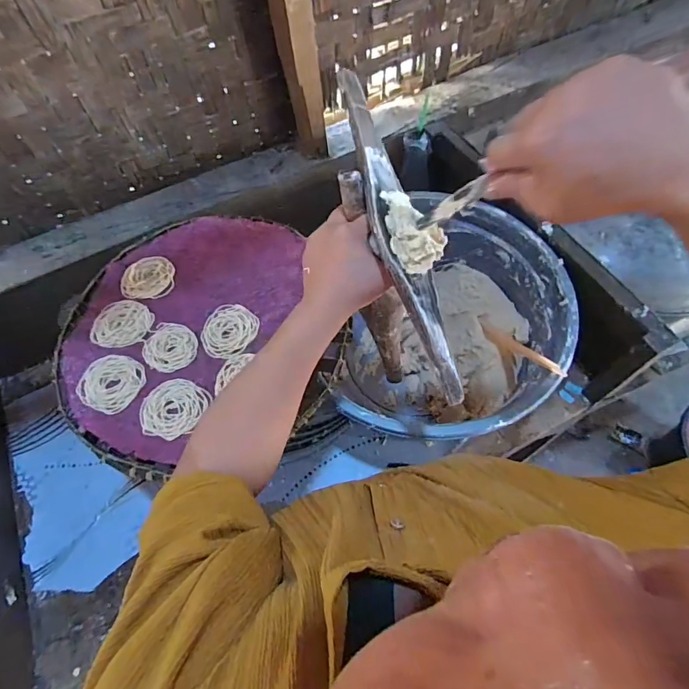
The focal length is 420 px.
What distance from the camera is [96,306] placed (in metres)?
0.59

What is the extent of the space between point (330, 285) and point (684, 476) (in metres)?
0.29

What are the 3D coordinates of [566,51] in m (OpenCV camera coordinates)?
(0.557, -0.735, 1.058)

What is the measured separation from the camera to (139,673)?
20.4 cm

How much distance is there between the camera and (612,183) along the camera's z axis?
23.3cm

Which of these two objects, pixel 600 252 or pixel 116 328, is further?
pixel 600 252

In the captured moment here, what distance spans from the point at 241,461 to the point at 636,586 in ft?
0.96

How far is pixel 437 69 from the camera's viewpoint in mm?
962

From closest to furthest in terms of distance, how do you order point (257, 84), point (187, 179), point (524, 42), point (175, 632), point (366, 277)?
point (175, 632) < point (366, 277) < point (257, 84) < point (187, 179) < point (524, 42)

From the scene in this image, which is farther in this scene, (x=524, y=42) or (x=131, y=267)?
(x=524, y=42)

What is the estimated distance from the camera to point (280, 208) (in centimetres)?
79.2

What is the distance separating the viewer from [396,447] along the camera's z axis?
68.3 centimetres

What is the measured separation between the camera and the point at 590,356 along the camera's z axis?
812mm

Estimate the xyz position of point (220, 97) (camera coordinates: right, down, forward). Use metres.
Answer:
(-0.227, -0.453, 0.772)

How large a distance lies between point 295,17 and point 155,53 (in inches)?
8.99

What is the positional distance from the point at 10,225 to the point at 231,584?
879mm

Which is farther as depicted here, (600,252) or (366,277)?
(600,252)

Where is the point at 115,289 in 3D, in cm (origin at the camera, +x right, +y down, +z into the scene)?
(-32.9, -7.9, 60.4)

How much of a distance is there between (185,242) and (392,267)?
16.33 inches

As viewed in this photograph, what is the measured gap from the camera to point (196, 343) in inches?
21.96

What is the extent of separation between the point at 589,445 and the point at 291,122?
1334 mm

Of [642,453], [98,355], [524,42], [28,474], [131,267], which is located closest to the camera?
[98,355]

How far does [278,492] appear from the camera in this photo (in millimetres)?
661
